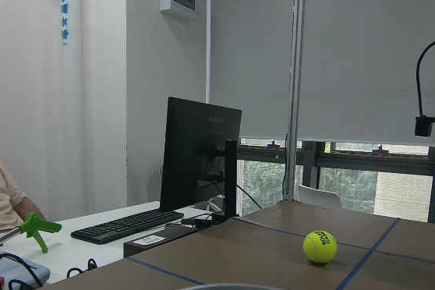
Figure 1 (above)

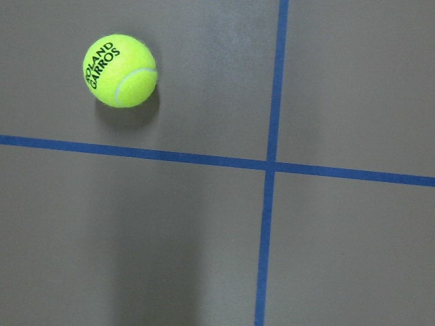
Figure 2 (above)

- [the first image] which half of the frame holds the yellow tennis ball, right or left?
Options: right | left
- right
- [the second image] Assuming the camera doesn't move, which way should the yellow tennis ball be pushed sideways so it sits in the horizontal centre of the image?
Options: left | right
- right
